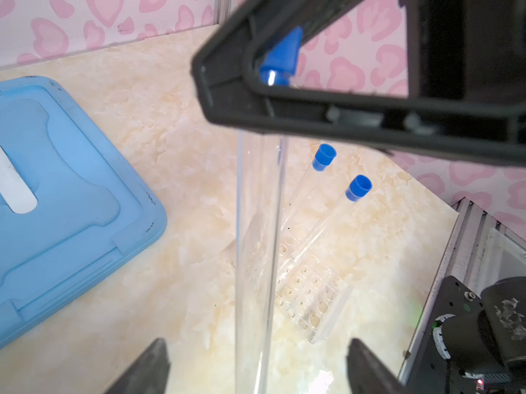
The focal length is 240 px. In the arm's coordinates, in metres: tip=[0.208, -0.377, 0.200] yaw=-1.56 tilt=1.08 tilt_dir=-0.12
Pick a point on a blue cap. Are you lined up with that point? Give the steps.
Blue cap: pixel (361, 185)
Spot straight below the gripper: (210, 377)
Offset right in the image ≈ 0.103 m
Offset up in the image ≈ 0.124 m
Image right, in the arm's axes = (cos(yaw), sin(yaw)) = (cos(-1.56), sin(-1.56)) = (0.011, -1.000)
Image up, in the arm's axes = (-sin(yaw), cos(yaw)) = (1.000, 0.011)
Move = offset right · image right + offset up · image up = 0.103 · (0.011, -1.000) + 0.124 · (1.000, 0.011) = (0.125, -0.102) m
Goal = tip + move = (0.208, -0.377) + (0.125, -0.102) = (0.333, -0.479) m
Distance to move = √(0.125² + (-0.102)²) = 0.161 m
Lined up (within 0.02 m)? 0.161 ≥ 0.02, so no
